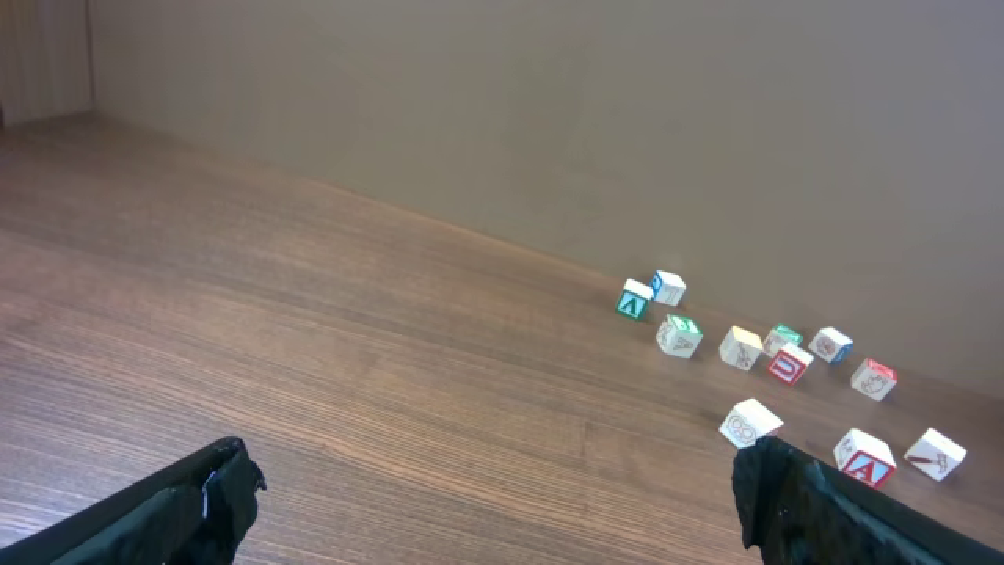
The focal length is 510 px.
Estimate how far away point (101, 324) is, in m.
0.334
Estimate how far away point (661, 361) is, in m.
0.500
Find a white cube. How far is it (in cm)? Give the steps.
Pixel: (935, 454)
Opposite edges: (923, 471), (947, 438)
Apparent size = √((947 − 923)² + (471 − 438)²) = 41 px
True size ≈ 3.7 cm
Distance from the camera = focal length × true size / apparent size = 510 × 3.7 / 41 = 46.0 cm
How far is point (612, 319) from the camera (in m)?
0.546
